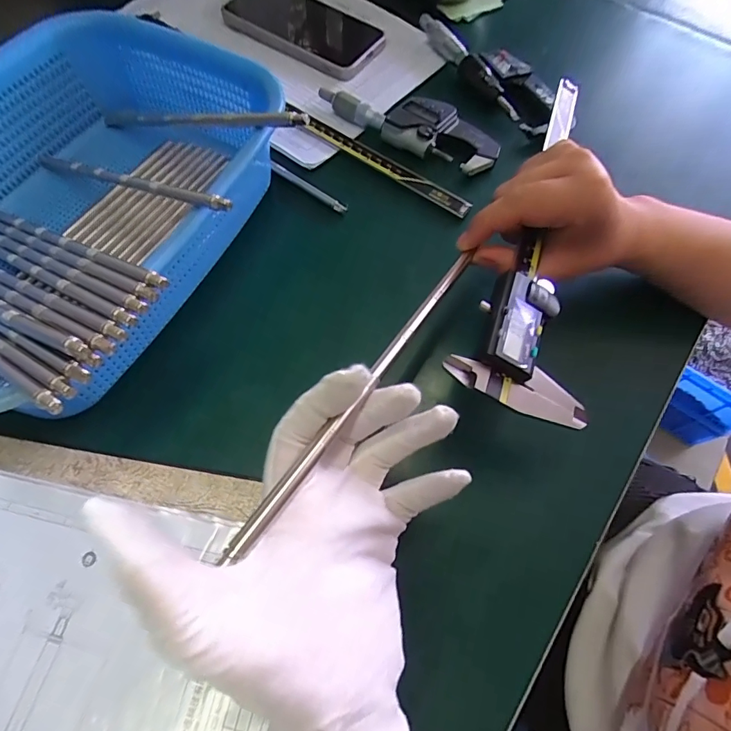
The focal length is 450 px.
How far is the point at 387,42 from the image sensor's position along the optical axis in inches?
16.54

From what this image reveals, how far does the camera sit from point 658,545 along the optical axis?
319mm

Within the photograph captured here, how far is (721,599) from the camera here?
218mm

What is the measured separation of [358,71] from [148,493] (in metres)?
0.382

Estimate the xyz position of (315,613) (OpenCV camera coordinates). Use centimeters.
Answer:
(-1.8, 9.1, 16.5)

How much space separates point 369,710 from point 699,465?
1180mm

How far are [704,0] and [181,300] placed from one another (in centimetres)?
71.9

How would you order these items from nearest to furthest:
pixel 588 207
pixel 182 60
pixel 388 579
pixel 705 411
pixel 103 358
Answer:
pixel 388 579 → pixel 588 207 → pixel 103 358 → pixel 182 60 → pixel 705 411

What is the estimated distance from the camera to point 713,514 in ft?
1.052

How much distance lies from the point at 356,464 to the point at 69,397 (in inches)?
7.43

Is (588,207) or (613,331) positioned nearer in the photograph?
(588,207)

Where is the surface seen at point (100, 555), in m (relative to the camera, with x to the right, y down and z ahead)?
(-0.133, 0.096, 0.228)

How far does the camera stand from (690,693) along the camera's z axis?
0.198 metres

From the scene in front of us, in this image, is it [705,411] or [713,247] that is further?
[705,411]

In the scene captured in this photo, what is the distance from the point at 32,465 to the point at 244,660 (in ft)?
0.676

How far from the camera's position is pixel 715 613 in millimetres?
216

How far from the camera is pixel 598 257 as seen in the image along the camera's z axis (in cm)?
27.4

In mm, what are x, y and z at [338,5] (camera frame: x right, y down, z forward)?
(-26, -345, 433)

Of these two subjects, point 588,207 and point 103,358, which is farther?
point 103,358

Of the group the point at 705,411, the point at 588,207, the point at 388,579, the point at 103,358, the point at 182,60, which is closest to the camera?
the point at 388,579

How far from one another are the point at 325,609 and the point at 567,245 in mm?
226

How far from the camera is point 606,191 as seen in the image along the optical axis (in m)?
0.243

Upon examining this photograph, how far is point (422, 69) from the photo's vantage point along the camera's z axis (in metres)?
0.429
